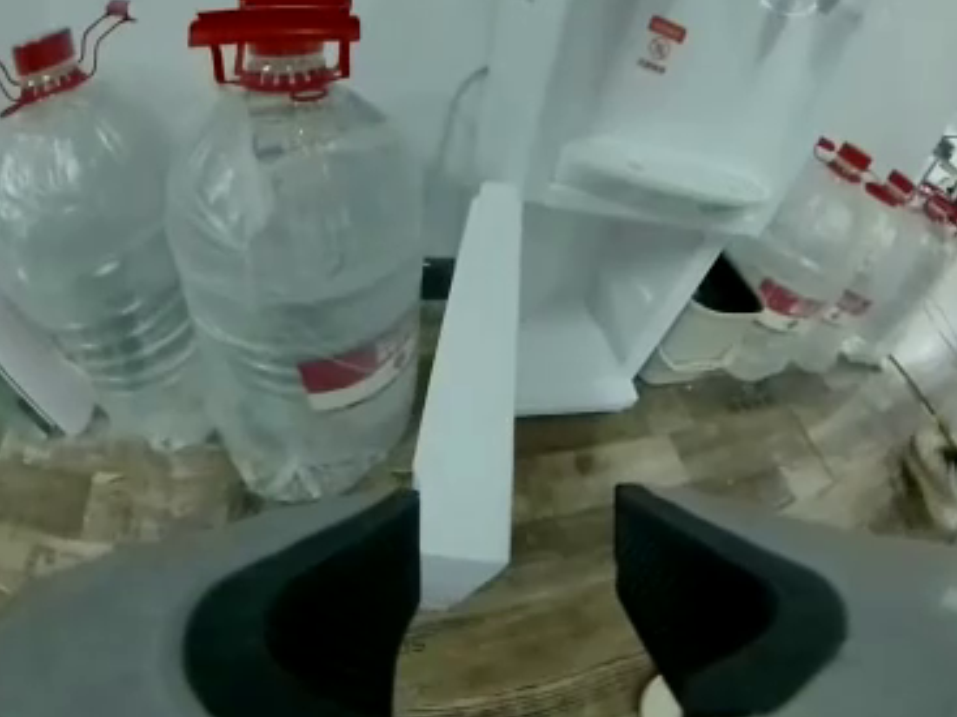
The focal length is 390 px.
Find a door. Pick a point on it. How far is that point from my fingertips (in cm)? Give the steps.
Where the fingertips would meet: at (554, 483), depth ≈ 11.0 cm
Door: at (470, 397), depth ≈ 15.8 cm
Forward = object depth - fingertip depth = 15.8 - 11.0 = 4.8 cm
Right of the fingertips ≈ -3.1 cm
Down from the fingertips ≈ -1.5 cm
Total distance = sqrt(forward^2 + right^2 + down^2) = sqrt(4.8^2 + (-3.1)^2 + (-1.5)^2) = 5.9 cm
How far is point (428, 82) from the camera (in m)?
0.473
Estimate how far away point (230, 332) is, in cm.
30.3
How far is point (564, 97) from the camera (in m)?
0.276
